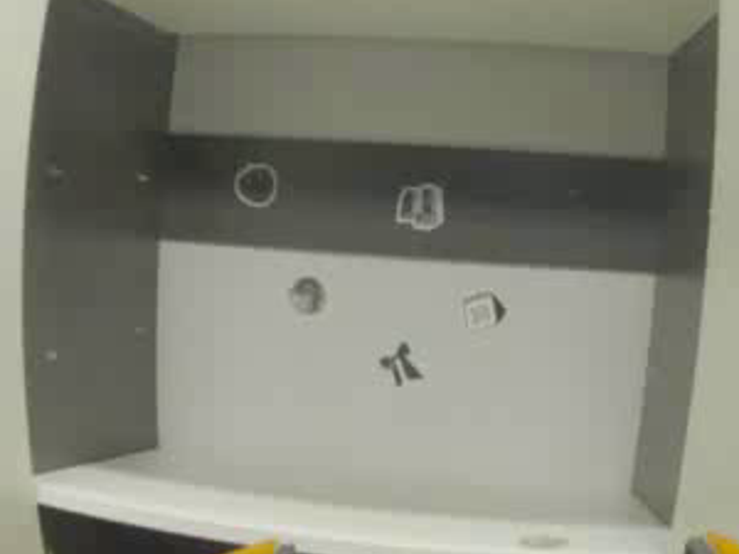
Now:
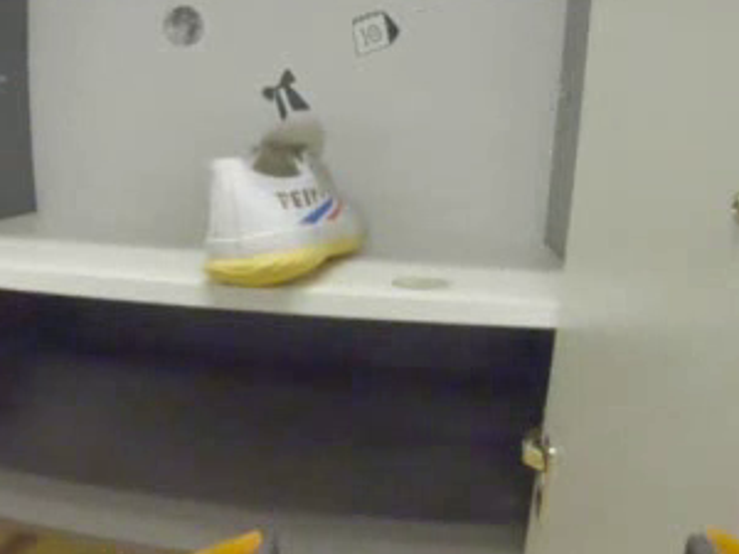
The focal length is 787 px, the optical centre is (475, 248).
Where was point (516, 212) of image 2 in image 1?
[615, 479]
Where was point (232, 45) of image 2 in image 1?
[352, 317]
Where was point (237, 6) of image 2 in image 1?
[358, 280]
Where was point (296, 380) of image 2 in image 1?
out of view
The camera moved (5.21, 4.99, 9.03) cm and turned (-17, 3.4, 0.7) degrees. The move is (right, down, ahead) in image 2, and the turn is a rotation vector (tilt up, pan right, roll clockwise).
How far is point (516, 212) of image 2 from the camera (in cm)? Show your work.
In image 1: (615, 479)
Lens distortion: too large to triangulate
Depth by eye ≈ 69.8 cm
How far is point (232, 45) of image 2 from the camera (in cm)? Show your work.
In image 1: (352, 317)
Lens distortion: too large to triangulate
Depth by eye ≈ 64.2 cm
